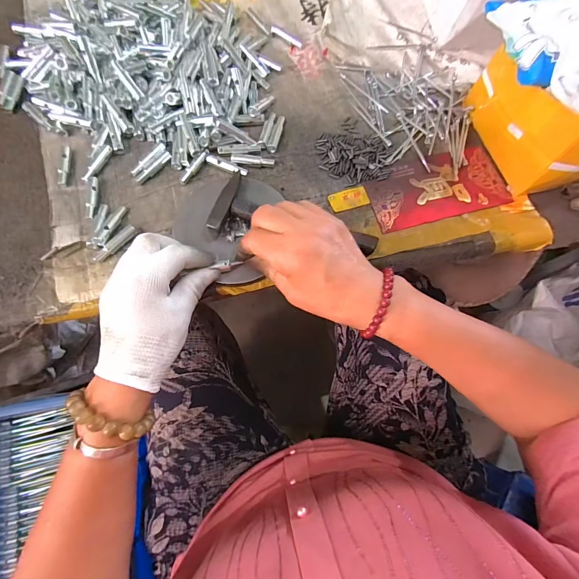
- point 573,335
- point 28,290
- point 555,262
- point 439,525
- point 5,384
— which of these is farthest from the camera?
point 5,384

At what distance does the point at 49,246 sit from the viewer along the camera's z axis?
341 millimetres

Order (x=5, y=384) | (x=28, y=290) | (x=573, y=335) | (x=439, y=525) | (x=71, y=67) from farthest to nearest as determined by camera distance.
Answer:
1. (x=5, y=384)
2. (x=573, y=335)
3. (x=71, y=67)
4. (x=28, y=290)
5. (x=439, y=525)

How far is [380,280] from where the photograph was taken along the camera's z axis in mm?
282

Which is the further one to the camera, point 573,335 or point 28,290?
point 573,335

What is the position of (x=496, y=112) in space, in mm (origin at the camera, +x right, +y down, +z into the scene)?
(239, -204, 368)

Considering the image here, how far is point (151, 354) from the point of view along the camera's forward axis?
0.849 ft

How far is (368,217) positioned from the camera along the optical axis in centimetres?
36.7

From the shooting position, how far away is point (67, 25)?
39.7 cm

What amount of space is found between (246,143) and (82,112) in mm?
196

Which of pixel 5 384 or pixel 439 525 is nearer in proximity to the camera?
pixel 439 525

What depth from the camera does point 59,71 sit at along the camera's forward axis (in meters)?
0.380

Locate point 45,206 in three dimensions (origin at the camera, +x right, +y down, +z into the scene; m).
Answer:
(-0.273, -0.092, 0.357)

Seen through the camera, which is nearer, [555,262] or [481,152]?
[481,152]

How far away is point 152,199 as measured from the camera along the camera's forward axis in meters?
0.364

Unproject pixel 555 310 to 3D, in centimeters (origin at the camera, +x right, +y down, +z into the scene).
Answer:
(48.6, 3.9, 58.3)

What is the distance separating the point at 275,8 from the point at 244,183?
12.00 inches

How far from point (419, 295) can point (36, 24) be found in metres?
0.581

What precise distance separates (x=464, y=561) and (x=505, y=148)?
1.326 feet

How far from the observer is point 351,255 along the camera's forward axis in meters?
0.280

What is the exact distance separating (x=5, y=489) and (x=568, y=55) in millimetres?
897

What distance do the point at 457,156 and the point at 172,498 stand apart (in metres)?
0.549

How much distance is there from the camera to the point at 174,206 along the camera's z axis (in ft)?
1.185
